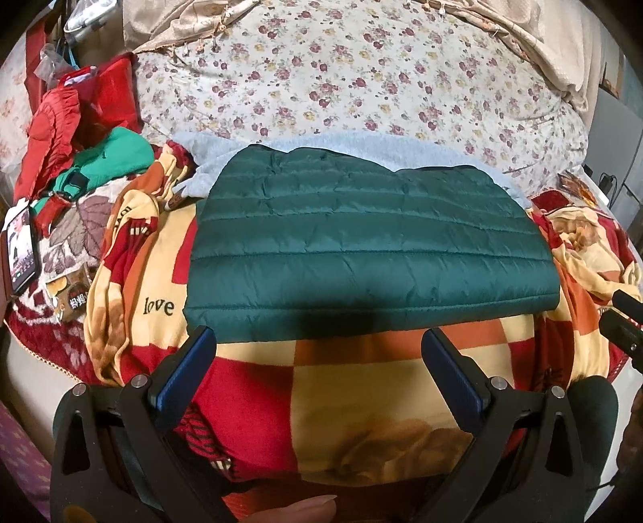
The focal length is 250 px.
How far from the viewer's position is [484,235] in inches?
8.67

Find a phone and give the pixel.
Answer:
(20, 250)

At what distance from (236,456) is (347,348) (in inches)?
6.68

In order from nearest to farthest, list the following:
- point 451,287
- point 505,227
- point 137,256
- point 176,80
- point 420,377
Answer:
point 451,287 < point 420,377 < point 505,227 < point 137,256 < point 176,80

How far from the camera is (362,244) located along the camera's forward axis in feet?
0.644

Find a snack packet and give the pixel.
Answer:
[74,294]

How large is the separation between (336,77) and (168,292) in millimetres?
547

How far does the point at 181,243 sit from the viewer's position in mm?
321

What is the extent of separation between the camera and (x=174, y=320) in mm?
238

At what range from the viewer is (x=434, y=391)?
0.204m

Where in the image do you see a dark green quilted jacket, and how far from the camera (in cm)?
(370, 246), 19.6 cm

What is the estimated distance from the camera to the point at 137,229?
314mm

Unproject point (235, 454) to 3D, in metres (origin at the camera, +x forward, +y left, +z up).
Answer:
(0.190, 0.085, -0.197)

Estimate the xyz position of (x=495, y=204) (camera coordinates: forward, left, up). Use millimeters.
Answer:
(288, -260, 86)

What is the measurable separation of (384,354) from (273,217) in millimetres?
170

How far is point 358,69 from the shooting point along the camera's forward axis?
43.9cm

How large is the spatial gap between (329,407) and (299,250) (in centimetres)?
14.6

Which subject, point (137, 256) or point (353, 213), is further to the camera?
point (137, 256)

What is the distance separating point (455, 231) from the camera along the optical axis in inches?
8.43

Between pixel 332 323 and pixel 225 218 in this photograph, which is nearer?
pixel 332 323

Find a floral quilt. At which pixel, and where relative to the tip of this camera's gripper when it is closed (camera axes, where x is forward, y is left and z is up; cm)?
[362, 89], offset (32.9, -10.1, 43.5)
